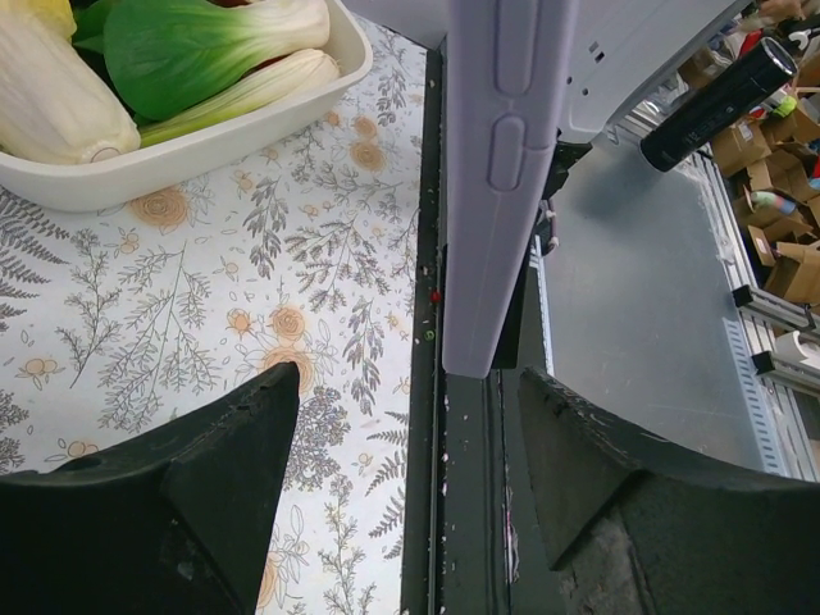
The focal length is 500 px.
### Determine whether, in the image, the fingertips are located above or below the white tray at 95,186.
below

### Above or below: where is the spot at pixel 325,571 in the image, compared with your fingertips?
below

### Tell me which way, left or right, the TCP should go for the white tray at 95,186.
left

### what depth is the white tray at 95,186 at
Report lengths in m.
0.325 metres

